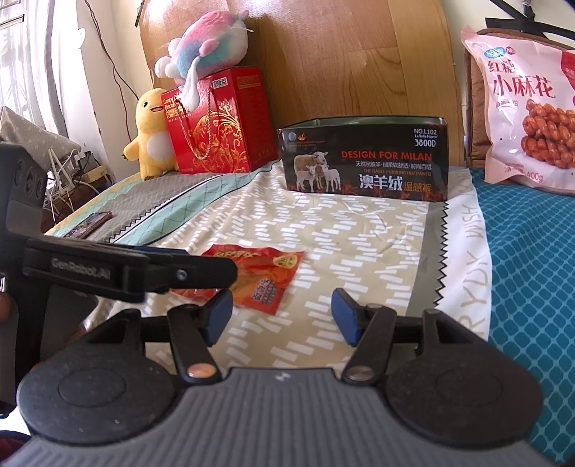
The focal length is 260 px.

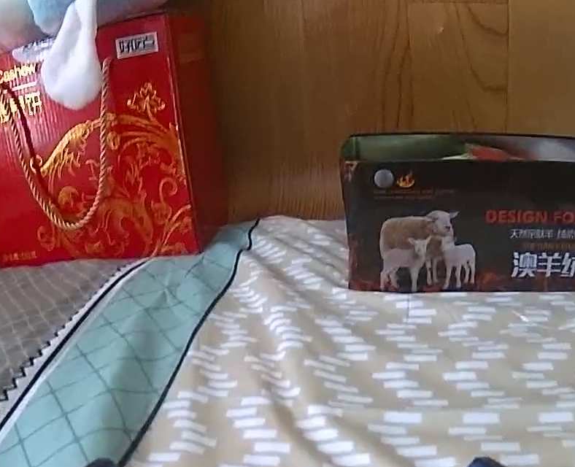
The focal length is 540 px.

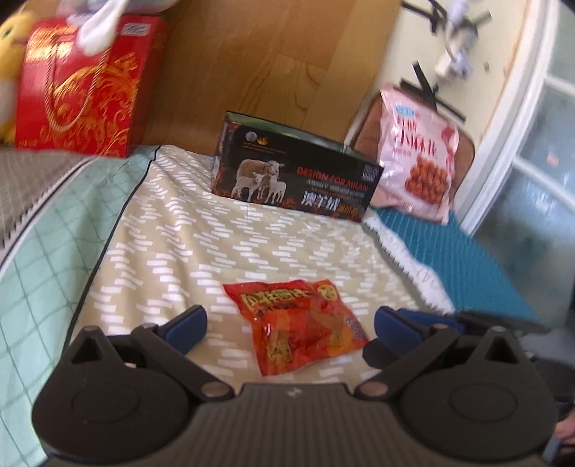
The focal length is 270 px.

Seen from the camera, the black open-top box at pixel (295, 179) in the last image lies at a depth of 11.6 inches.
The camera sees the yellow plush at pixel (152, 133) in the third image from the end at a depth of 21.4 inches.
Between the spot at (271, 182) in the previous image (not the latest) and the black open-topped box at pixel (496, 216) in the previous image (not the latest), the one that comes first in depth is the black open-topped box at pixel (496, 216) in the previous image (not the latest).
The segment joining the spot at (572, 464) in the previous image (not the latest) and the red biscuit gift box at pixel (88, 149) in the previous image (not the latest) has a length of 15.7 inches.
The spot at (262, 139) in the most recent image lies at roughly 10.1 inches from the camera.
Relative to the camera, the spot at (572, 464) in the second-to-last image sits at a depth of 6.9 inches.
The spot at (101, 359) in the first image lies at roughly 2.0 inches from the camera.
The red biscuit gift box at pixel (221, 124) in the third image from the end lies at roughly 18.0 inches from the camera.
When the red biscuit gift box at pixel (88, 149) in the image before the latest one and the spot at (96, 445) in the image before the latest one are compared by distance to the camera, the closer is the spot at (96, 445) in the image before the latest one.
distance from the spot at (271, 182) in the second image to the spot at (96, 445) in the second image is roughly 13.8 inches
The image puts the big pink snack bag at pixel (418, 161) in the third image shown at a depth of 16.6 inches.
